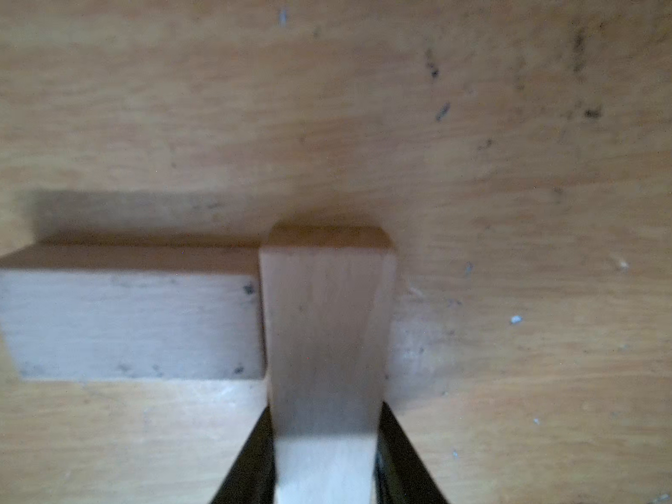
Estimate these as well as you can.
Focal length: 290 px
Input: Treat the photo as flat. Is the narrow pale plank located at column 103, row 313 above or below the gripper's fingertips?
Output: above
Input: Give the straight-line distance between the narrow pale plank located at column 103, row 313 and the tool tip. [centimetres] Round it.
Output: 7cm
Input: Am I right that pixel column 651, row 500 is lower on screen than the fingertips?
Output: yes
